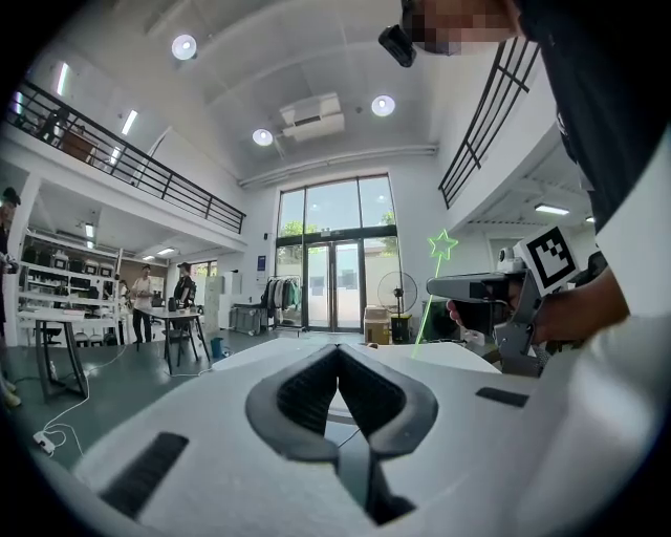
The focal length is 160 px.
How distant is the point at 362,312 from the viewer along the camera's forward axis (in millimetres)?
4017

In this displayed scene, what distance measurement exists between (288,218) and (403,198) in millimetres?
3582

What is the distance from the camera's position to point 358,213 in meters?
4.492

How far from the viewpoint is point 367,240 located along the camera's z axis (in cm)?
430.7

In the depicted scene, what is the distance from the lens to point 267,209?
190.61 inches

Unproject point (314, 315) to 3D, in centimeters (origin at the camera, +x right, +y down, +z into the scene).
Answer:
(-61.6, 139.1, 429.1)

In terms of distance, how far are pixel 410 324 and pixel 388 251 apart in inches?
77.02

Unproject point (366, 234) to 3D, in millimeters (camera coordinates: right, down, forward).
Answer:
(839, -864, 4273)

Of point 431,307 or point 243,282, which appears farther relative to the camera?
point 243,282

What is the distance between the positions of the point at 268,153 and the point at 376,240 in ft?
16.062

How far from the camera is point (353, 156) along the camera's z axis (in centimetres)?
414.2

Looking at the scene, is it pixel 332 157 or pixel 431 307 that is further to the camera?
pixel 332 157

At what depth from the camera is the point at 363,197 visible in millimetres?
4537

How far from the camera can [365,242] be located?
14.140 ft

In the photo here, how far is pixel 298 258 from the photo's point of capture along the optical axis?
15.292 feet

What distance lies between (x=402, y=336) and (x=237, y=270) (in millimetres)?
5120

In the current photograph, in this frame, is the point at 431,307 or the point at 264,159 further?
the point at 264,159

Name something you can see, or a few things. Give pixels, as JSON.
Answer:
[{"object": "star", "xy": [441, 245]}]
